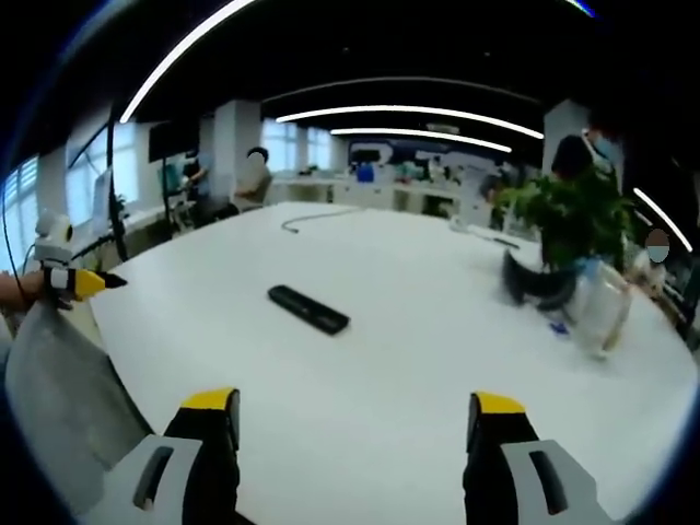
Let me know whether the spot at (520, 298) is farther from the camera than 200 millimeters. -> Yes.
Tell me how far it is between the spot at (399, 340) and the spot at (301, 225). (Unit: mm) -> About 610 millimeters.
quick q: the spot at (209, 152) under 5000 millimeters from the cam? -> Yes.
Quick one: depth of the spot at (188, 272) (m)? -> About 0.447 meters.
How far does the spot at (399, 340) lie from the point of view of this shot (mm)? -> About 293 millimeters.
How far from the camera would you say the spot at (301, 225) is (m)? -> About 0.786 meters.
